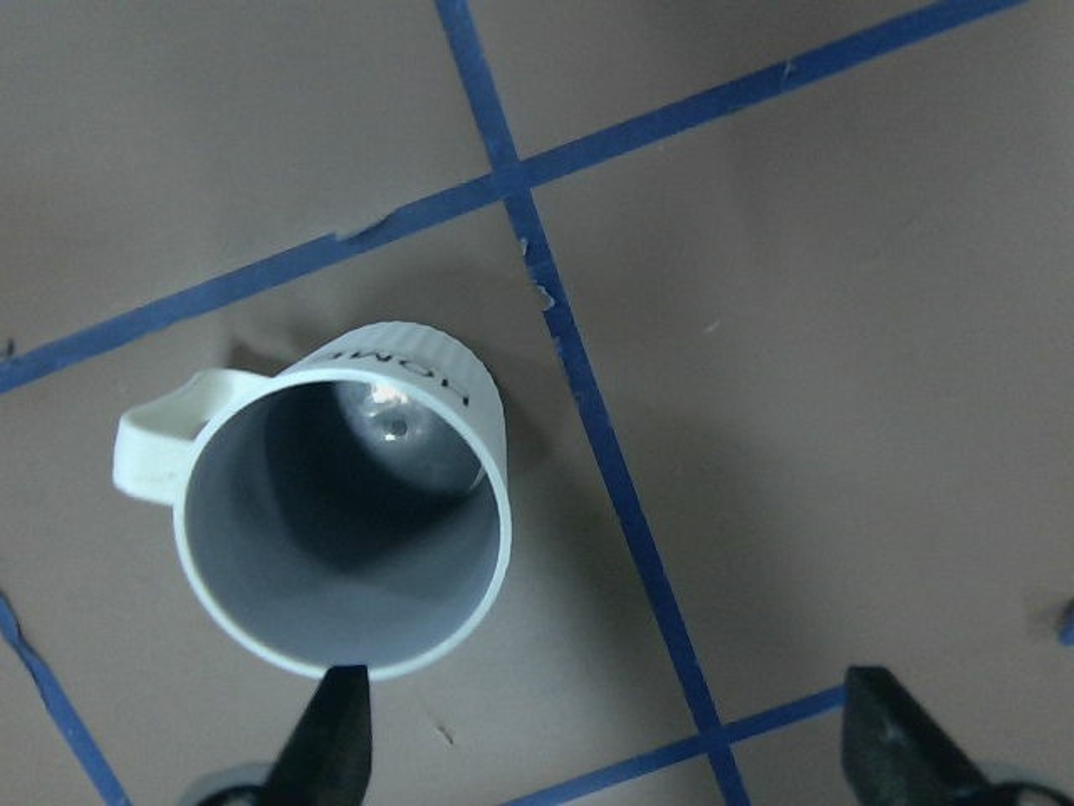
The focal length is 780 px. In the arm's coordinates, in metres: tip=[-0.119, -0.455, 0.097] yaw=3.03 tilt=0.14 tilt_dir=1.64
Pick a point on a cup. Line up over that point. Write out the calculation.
Cup: pixel (333, 487)
Spot straight below the gripper: (570, 502)
Error right in the picture ≈ -0.078 m
Error up in the picture ≈ 0.007 m
Picture right, in the arm's axes = (cos(yaw), sin(yaw)) = (cos(3.03), sin(3.03)) = (-0.994, 0.111)
Picture up, in the arm's axes = (-sin(yaw), cos(yaw)) = (-0.111, -0.994)
Move = error right × picture right + error up × picture up = -0.078 × (-0.994, 0.111) + 0.007 × (-0.111, -0.994) = (0.077, -0.016) m
Goal = tip + move = (-0.119, -0.455) + (0.077, -0.016) = (-0.042, -0.471) m
Distance to move = √(0.077² + (-0.016)²) = 0.079 m
Lined up before the move (within 0.02 m)? 0.079 ≥ 0.02, so no
